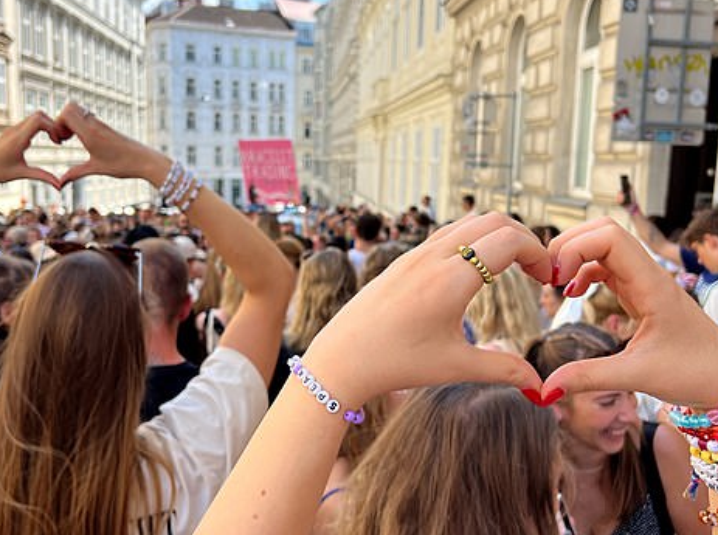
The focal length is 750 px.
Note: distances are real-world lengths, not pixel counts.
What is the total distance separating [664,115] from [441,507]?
4.90 meters

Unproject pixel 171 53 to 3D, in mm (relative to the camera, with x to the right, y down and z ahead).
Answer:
(-16554, -18852, 66295)

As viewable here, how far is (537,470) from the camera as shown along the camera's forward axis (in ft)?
4.73

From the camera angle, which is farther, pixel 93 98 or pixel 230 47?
pixel 230 47

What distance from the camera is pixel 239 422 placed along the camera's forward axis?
1.85 metres

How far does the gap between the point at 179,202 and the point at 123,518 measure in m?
0.78

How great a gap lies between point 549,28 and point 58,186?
29.4 feet

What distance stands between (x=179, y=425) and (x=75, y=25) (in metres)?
38.5

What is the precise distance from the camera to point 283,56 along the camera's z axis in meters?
71.2

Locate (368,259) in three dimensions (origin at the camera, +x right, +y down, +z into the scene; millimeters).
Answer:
(56, -47, 4667)

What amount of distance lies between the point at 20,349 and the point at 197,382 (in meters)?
0.44

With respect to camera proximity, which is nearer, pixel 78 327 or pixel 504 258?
pixel 504 258

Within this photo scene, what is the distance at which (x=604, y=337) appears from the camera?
249cm

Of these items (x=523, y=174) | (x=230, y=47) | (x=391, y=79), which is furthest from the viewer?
(x=230, y=47)

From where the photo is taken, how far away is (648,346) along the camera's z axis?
0.84m

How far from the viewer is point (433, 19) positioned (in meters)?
18.9

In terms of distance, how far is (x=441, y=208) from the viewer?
17.2 metres

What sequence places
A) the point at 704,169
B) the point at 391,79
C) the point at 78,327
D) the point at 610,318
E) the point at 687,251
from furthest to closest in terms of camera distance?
the point at 391,79 → the point at 704,169 → the point at 687,251 → the point at 610,318 → the point at 78,327

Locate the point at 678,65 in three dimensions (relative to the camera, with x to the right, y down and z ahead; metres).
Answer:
(2.28, -1.44, 5.49)

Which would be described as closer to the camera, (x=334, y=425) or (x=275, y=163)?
(x=334, y=425)

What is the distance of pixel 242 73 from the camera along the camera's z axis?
6947cm

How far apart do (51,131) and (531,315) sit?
2.49 m

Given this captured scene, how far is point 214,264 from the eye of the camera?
4754 mm
